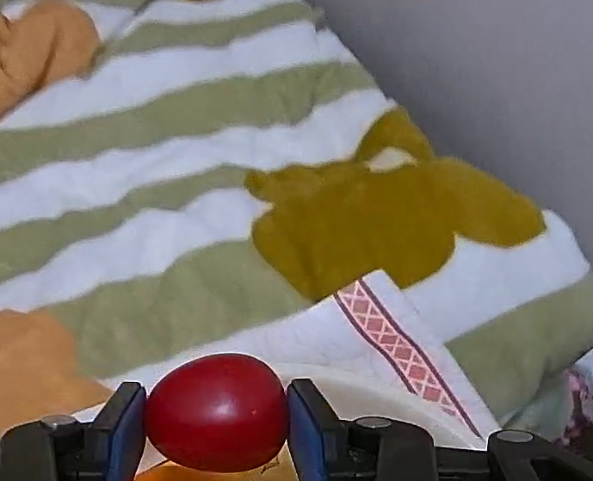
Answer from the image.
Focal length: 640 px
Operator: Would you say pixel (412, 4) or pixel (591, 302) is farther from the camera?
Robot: pixel (412, 4)
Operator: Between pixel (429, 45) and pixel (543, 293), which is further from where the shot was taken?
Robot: pixel (429, 45)
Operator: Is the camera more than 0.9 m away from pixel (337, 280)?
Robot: no
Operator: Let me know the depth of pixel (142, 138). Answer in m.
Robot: 0.631
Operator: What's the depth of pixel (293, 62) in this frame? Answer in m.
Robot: 0.715
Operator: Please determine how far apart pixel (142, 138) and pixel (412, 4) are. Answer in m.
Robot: 0.456
